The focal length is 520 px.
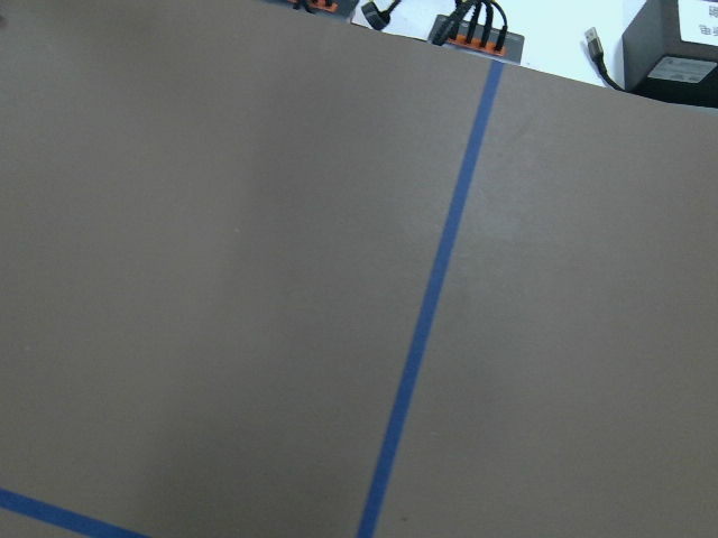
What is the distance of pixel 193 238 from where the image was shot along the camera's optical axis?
36.3cm

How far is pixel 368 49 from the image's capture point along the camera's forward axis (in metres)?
0.41

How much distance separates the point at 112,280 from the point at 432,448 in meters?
0.24

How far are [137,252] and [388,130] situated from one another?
0.660 feet

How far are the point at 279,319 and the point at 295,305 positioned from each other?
0.047 ft

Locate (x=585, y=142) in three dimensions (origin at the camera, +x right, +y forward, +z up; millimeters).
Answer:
(170, 392, 94)

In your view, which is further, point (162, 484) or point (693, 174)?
point (693, 174)

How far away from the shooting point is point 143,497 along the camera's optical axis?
0.32m

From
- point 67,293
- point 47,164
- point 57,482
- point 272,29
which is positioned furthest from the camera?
point 272,29

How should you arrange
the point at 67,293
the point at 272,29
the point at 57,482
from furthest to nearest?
1. the point at 272,29
2. the point at 67,293
3. the point at 57,482

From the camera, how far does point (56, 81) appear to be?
39.6 cm

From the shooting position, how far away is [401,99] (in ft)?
1.31

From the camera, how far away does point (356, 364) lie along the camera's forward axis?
341 mm

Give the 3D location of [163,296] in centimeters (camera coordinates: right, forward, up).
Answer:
(-13.3, 35.1, -2.0)

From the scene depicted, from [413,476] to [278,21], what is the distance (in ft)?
1.16

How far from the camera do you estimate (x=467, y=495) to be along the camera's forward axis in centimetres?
32.0

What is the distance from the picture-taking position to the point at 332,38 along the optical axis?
0.41 meters

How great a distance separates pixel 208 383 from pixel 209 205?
0.12m

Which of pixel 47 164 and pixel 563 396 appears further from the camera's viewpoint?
pixel 47 164

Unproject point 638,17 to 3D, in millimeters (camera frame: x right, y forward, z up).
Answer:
(273, 507, 245)

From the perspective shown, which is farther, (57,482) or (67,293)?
(67,293)

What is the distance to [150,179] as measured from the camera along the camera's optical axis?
0.37m
